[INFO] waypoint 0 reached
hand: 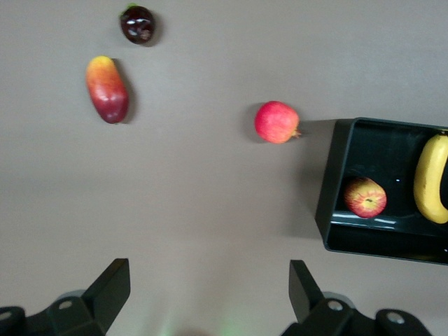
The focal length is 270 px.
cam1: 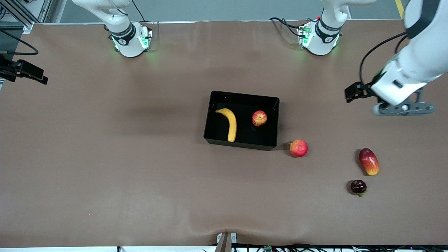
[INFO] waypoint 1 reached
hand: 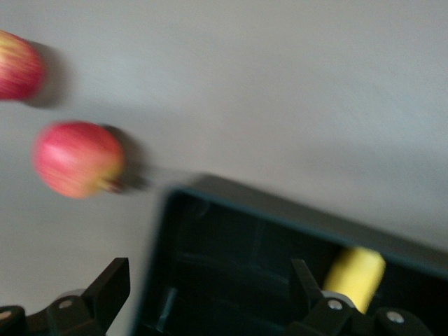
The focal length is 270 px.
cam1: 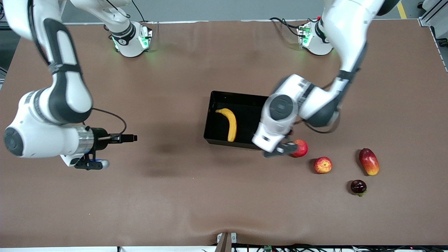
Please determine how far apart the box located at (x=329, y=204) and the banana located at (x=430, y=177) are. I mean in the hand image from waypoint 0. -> The real-world distance between the box located at (x=329, y=204) and the banana located at (x=430, y=177) is approximately 0.206m.
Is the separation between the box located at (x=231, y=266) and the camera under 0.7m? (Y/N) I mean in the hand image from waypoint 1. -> Y.
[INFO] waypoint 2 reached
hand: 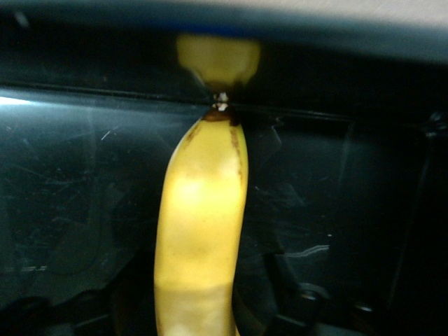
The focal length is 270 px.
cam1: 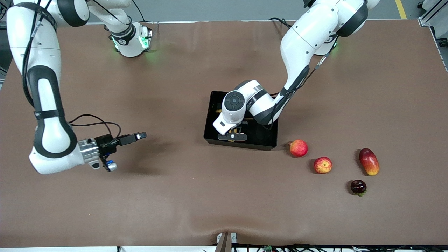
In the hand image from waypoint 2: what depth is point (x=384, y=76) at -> Along the camera's viewing axis, point (x=384, y=76) is 0.127m out.
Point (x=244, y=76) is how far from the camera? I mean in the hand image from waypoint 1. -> Point (x=244, y=76) lies at roughly 0.282m from the camera.
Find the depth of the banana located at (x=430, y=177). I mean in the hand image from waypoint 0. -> The banana located at (x=430, y=177) sits 0.510m from the camera.
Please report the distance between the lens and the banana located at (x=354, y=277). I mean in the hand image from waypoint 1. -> The banana located at (x=354, y=277) appears at a camera distance of 0.270m.
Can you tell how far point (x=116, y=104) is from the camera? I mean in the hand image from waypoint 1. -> The distance between the lens and point (x=116, y=104) is 0.304m.
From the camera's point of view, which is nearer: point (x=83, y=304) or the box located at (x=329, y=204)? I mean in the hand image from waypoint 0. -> Comparing how far point (x=83, y=304) and the box located at (x=329, y=204) are from the camera, the nearer is point (x=83, y=304).
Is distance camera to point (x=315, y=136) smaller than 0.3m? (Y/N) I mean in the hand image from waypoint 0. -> N.
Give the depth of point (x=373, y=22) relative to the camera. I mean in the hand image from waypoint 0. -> In camera coordinates, point (x=373, y=22) has a depth of 0.483m.
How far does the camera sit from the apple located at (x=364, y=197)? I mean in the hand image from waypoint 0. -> Along the camera's viewing axis, the apple located at (x=364, y=197) is 0.500m out.
